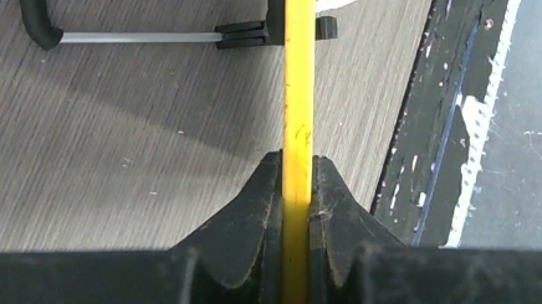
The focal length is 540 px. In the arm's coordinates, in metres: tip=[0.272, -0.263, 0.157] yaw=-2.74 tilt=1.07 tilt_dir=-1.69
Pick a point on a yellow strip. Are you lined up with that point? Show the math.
Yellow strip: pixel (297, 88)
Going straight down, the gripper lands at: (96, 137)
Gap right in the picture ≈ -0.027 m (as if seen from straight overhead; perspective puts the point's pixel right of the landing spot)
Gap up in the picture ≈ 0.020 m
Picture right, in the arm's axes = (cos(yaw), sin(yaw)) = (cos(-2.74), sin(-2.74)) = (-0.920, -0.391)
Picture up, in the arm's axes = (-sin(yaw), cos(yaw)) = (0.391, -0.920)
Move = gap right · picture right + gap up · picture up = -0.027 · (-0.920, -0.391) + 0.020 · (0.391, -0.920) = (0.033, -0.008) m
Target = tip + move = (0.272, -0.263) + (0.033, -0.008) = (0.305, -0.271) m
Distance to move = √(0.033² + (-0.008)²) = 0.034 m
Lined up (within 0.02 m)? 0.034 ≥ 0.02, so no
